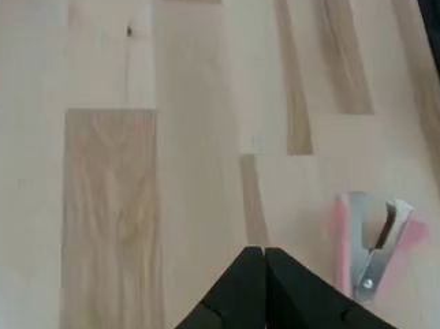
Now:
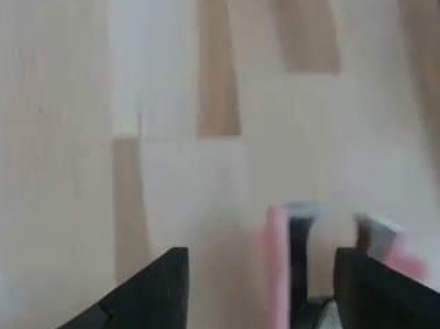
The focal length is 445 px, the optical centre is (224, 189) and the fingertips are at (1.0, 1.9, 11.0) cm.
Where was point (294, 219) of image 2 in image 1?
[352, 200]
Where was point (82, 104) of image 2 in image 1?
[220, 135]
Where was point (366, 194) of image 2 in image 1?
[392, 188]
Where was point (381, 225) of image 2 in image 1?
[402, 206]
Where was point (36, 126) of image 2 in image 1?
[196, 148]
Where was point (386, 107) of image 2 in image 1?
[402, 135]
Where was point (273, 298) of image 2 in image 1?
[340, 248]
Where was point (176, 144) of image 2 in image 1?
[276, 158]
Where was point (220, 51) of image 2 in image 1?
[298, 101]
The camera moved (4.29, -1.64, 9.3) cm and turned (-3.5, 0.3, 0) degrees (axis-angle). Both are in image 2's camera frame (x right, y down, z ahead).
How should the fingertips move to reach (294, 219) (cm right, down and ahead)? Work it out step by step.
In image 1: (352, 200)
Lens distortion: small
Corrected for the turn = (352, 200) rotated by (3.5, -0.3, 0) degrees = (350, 173)
Parallax in x = 350 − 294 = 56 px
Pixels from centre = 350 − 224 = 126 px
Depth = (focal length × move right − pixels from centre × move ahead) ÷ parallax = (445 × 4.29 − 126 × 9.3) ÷ 56 = (1909.05 − 1171.8) ÷ 56 = 737.25 ÷ 56 = 13.2 cm
Right of the camera = (x − centre x) × depth ÷ focal length = (294 − 224) × 13.2 ÷ 445 = 2.1 cm
Down from the camera = (y − centre y) × depth ÷ focal length = (219 − 189) × 13.2 ÷ 445 = 0.9 cm
From the fingertips = (right, down, depth) − fingertips = (2.1, 0.9, 13.2) − (1.0, 1.9, 11.0) = (1.1, -1.0, 2.2) cm
Is that point where the fingertips would close? no
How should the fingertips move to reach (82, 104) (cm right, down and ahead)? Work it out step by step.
In image 1: (220, 135)
Lens distortion: small
Corrected for the turn = (220, 135) rotated by (3.5, -0.3, 0) degrees = (218, 107)
Parallax in x = 218 − 82 = 136 px
Pixels from centre = 218 − 224 = -6 px
Depth = (focal length × move right − pixels from centre × move ahead) ÷ parallax = (445 × 4.29 − (-6) × 9.3) ÷ 136 = (1909.05 − (-55.8)) ÷ 136 = 1964.85 ÷ 136 = 14.4 cm
Right of the camera = (x − centre x) × depth ÷ focal length = (82 − 224) × 14.4 ÷ 445 = -4.6 cm
Down from the camera = (y − centre y) × depth ÷ focal length = (104 − 189) × 14.4 ÷ 445 = -2.8 cm
From the fingertips = (right, down, depth) − fingertips = (-4.6, -2.8, 14.4) − (1.0, 1.9, 11.0) = (-5.6, -4.7, 3.4) cm
Is that point where the fingertips would close? no
